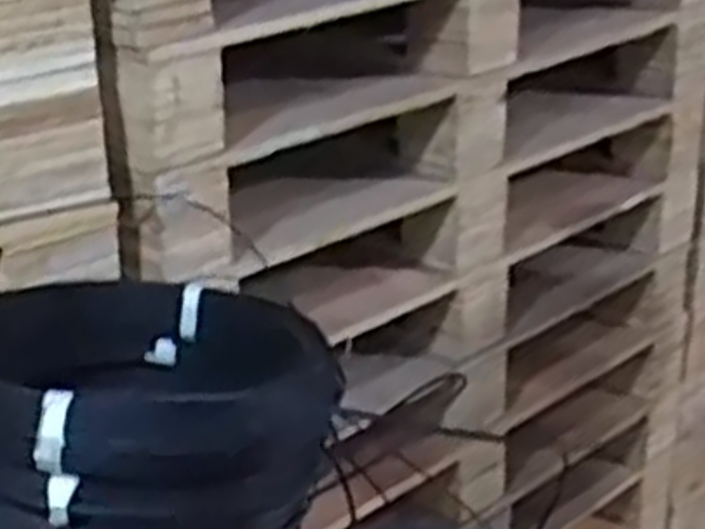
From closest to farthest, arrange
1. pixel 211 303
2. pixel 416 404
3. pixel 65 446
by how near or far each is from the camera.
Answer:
pixel 65 446
pixel 211 303
pixel 416 404

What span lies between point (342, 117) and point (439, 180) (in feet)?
0.684

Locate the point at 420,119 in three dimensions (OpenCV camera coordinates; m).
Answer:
(0.075, -0.170, 1.398)

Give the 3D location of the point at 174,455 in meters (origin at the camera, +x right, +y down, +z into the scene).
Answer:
(-0.113, 0.122, 0.728)

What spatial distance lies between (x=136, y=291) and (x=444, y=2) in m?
0.571

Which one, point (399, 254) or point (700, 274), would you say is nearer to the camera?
point (399, 254)

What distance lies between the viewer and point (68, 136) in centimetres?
100.6

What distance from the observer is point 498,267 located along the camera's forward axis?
1533 mm

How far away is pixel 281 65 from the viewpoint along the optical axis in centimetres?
152.3

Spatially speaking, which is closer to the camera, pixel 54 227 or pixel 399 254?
pixel 54 227

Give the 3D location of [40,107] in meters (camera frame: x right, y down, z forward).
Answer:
(-0.267, -0.136, 0.971)

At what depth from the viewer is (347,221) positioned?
134.5 cm

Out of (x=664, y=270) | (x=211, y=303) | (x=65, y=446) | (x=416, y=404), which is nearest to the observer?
(x=65, y=446)

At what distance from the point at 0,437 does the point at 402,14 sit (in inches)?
34.07

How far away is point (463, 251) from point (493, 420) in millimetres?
249

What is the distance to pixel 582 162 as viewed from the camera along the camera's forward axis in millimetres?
1830

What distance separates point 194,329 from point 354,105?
1.361 feet

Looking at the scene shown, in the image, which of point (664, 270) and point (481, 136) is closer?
point (481, 136)

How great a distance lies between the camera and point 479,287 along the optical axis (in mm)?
1526

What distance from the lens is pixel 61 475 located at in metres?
0.700

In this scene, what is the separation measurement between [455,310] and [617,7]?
479mm

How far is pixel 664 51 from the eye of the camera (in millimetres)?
1707

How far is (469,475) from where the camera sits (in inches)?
62.58
